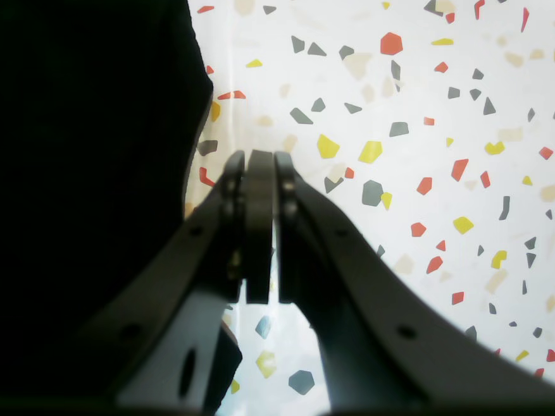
Roughly how far is the surface at column 248, row 319 from the surface at column 488, row 221 in the actual scene?
I'd say 15 centimeters.
At what distance from the camera does the surface at column 472, row 261 appear?
The camera is 21 centimeters from the surface at column 472, row 261.
Where along the depth axis is the surface at column 196, row 56, counting from the camera?
17 centimeters or so.
How far does the surface at column 516, row 298 lie from the point of view of this shot?
Approximately 22 centimeters.
Work out how far the surface at column 248, row 319 is from the camera's viewpoint.
Around 18 centimeters.
How much further from the lens than the surface at column 230, row 333 is the surface at column 488, row 221?
That's about 3 centimeters.
Is the surface at column 546, row 333 at less than 50 centimeters from the camera? Reply YES or NO.
YES
